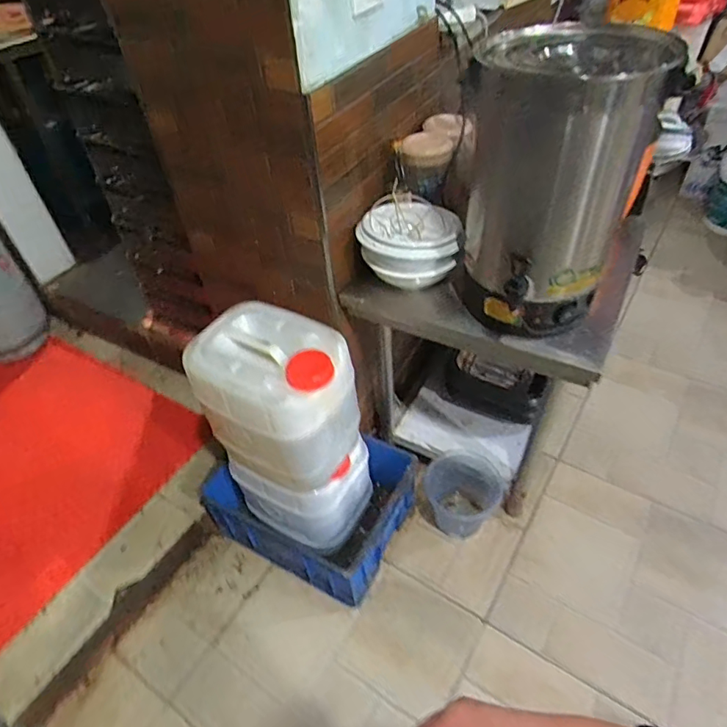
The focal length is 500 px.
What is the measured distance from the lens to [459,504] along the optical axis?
160.3 cm

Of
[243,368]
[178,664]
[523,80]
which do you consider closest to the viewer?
[523,80]

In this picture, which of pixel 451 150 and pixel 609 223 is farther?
pixel 451 150

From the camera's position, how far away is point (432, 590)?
4.540 feet

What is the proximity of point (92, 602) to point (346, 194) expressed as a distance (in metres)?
1.25

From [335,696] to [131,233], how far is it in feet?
4.88

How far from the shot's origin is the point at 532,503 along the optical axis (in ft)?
4.96

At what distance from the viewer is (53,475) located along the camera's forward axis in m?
1.69

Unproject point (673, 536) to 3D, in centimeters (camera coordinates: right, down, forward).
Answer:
(89.7, 50.0, 145.5)

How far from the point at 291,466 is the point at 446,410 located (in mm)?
694

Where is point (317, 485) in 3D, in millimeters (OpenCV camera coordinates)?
(-115, 305, 1261)

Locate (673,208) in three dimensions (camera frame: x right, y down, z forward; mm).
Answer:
(1381, -693, 2246)

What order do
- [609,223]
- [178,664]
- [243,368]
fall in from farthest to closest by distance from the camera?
[178,664] → [243,368] → [609,223]

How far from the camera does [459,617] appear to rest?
1339 mm

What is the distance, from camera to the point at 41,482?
168.0 cm

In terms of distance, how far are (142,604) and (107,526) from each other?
0.951 feet

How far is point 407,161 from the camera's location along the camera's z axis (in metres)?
1.23

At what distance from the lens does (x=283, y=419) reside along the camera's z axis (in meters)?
1.08

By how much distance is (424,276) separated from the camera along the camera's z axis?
109.5 cm

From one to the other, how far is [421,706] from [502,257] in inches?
42.66

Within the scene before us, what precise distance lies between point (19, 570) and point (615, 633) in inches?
66.34

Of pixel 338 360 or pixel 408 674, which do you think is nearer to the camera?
pixel 338 360

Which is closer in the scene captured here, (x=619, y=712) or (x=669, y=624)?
(x=619, y=712)
